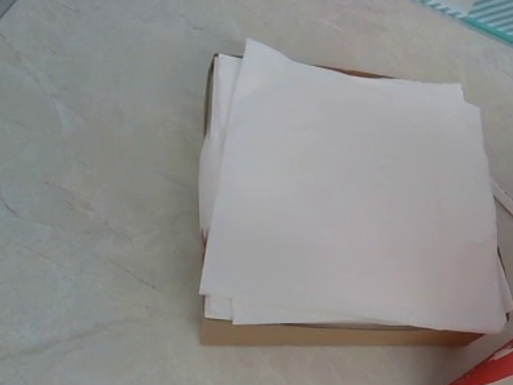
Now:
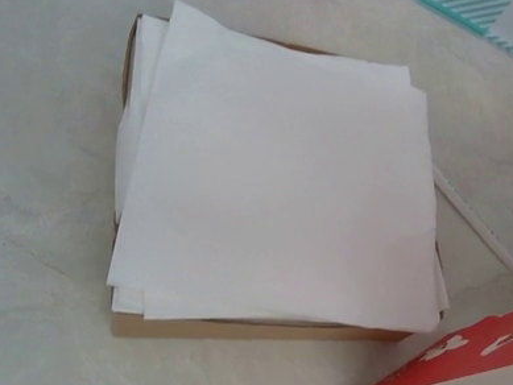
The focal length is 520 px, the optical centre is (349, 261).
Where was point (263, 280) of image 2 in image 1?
[337, 287]
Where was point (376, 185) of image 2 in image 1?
[437, 196]
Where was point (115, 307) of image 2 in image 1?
[207, 314]
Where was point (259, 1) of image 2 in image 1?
[316, 35]
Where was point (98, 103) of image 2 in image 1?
[179, 135]
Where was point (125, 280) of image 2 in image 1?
[215, 289]
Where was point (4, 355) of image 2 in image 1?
[108, 362]
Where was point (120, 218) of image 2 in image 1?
[208, 233]
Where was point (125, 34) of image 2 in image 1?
[204, 73]
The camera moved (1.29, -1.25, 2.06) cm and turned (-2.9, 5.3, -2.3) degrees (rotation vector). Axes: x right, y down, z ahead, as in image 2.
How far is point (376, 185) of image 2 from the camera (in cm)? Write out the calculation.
In image 1: (437, 196)
Lens distortion: small
Corrected for the turn = (437, 196) rotated by (2.9, -5.3, 2.3) degrees = (392, 173)
Parallax in x = 392 - 376 = 16 px
Pixels from centre = 392 - 349 = 43 px
Depth = (focal length * move right - pixels from centre * move ahead) / parallax = (520 * 1.29 - 43 * 2.06) / 16 = (670.8 - 88.58) / 16 = 582.22 / 16 = 36.4 cm
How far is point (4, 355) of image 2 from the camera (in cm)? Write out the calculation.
In image 1: (108, 362)
Lens distortion: too large to triangulate
Estimated depth ≈ 29.3 cm
